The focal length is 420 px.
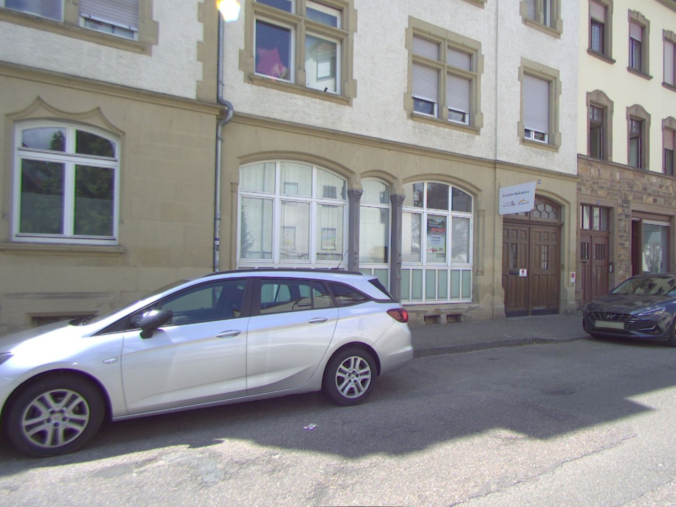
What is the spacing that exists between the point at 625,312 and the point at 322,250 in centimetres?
645

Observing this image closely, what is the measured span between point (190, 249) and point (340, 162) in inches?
141

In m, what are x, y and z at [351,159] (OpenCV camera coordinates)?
(0.31, -2.01, 9.30)

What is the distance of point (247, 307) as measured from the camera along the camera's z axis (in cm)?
423

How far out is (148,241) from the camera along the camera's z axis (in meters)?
7.33

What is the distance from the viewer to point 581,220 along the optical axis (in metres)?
14.6

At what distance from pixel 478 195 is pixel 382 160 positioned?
3.10 metres

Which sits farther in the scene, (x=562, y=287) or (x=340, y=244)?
(x=562, y=287)

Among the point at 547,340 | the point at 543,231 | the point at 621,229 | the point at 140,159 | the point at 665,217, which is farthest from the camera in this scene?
the point at 665,217

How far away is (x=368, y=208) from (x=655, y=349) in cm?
647

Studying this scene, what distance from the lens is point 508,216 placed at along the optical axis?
456 inches

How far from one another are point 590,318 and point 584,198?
6.10 meters

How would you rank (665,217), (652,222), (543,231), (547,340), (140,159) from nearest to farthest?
(140,159) < (547,340) < (543,231) < (665,217) < (652,222)

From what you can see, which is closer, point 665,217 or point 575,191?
point 575,191

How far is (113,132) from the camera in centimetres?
729

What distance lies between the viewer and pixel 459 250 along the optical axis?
1110 centimetres

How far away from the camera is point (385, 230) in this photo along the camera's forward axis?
9921 millimetres

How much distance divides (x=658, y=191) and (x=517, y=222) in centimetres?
768

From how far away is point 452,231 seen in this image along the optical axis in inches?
433

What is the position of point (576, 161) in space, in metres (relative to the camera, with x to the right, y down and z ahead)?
(7.59, -2.81, 12.77)

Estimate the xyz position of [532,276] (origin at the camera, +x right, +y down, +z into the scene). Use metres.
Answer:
(5.91, 0.66, 12.20)

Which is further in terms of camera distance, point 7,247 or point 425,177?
point 425,177

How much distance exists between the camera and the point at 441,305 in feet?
33.7
